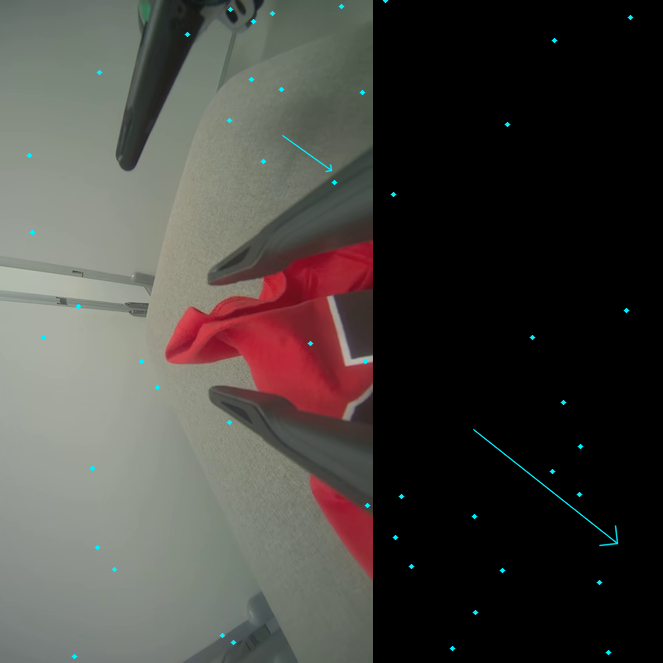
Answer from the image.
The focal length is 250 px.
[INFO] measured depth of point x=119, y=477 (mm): 546
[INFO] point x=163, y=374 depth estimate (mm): 505
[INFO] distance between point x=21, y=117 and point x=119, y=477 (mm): 917
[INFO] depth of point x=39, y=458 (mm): 519
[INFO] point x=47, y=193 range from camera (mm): 738
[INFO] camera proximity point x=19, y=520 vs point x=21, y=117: point x=19, y=520
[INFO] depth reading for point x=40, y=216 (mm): 760
